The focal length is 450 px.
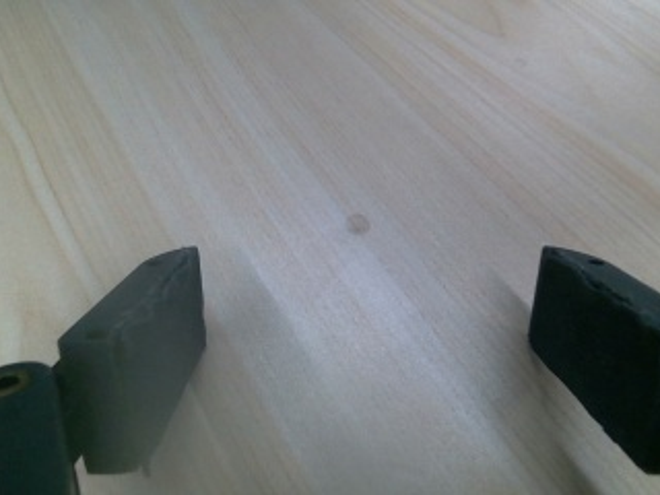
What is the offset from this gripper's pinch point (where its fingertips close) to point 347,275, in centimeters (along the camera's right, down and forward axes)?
(-0.4, 0.1, 0.0)

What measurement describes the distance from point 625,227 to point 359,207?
0.071 metres

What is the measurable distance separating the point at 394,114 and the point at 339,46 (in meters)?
0.037

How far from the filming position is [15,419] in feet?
0.162

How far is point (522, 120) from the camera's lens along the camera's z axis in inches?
5.39

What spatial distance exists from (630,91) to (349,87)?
0.295ft

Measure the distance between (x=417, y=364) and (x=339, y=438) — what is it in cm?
2.4

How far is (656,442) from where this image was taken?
0.210 feet

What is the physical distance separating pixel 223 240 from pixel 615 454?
101mm

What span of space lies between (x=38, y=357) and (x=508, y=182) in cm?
12.8

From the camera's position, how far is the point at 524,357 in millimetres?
102

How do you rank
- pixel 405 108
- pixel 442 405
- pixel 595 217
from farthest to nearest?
pixel 405 108 > pixel 595 217 > pixel 442 405

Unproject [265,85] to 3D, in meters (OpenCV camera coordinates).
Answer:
(-0.021, -0.053, 0.146)

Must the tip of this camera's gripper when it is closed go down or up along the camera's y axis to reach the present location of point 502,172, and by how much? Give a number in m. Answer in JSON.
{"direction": "up", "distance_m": 0.028}

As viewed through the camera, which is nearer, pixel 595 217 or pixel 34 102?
pixel 595 217

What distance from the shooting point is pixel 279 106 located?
0.463 feet

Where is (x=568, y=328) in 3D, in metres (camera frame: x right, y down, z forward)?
(0.043, 0.015, 0.080)

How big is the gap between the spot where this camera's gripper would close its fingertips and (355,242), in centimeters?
0.9

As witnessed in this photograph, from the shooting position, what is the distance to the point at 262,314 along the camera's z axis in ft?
0.353

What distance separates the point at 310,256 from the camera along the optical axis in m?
0.115

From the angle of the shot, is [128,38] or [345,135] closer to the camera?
[345,135]

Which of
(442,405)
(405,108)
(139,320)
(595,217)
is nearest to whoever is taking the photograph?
(139,320)

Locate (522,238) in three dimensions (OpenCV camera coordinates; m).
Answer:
(0.050, -0.002, 0.117)

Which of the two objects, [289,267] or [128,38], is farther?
[128,38]

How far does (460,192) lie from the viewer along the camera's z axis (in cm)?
12.4

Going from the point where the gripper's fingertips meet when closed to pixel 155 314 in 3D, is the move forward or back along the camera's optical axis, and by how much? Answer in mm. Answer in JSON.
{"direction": "back", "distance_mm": 45}

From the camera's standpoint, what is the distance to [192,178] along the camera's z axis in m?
0.128
